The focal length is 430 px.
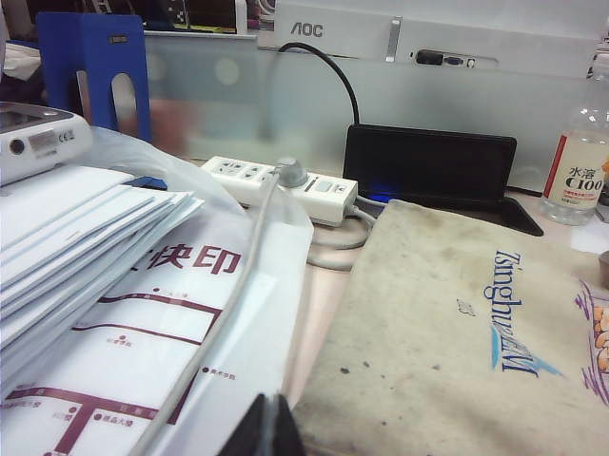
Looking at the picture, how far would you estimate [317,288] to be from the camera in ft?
1.251

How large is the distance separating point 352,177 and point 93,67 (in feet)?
1.116

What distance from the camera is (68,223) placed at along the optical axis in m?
0.299

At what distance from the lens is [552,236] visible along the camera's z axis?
0.514 metres

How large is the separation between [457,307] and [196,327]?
0.197m

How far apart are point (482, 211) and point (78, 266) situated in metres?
0.480

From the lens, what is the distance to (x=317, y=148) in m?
0.653

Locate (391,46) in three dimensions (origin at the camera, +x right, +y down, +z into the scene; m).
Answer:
(0.134, -0.310, 0.734)

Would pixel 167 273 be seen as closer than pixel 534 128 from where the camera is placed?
Yes

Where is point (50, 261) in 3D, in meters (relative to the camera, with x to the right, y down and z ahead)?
(-0.161, 0.020, 0.268)

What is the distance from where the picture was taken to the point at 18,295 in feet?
0.800

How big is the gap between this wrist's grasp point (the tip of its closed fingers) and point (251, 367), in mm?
189

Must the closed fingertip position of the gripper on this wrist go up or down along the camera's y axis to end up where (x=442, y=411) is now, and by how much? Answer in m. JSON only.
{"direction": "down", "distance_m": 0.067}

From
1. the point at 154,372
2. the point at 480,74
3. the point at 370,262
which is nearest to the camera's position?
the point at 154,372

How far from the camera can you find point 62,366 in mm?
252

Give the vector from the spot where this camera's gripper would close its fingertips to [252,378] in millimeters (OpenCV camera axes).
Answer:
(-28, 55, 173)

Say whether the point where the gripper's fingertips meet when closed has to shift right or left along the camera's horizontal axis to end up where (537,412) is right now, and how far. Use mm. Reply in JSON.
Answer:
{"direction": "right", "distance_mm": 141}

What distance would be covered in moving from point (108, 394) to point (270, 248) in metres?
0.181

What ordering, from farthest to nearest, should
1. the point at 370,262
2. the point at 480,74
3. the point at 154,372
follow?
the point at 480,74, the point at 370,262, the point at 154,372

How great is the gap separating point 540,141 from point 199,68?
19.30 inches

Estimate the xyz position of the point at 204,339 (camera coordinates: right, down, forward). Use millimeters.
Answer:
(-71, 72, 283)

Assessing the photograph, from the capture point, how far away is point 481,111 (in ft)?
1.972

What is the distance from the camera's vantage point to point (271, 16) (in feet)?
2.538

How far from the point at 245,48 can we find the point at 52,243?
405mm

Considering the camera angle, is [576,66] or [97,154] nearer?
[97,154]

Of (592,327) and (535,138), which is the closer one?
(592,327)

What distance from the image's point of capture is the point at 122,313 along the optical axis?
0.293 m
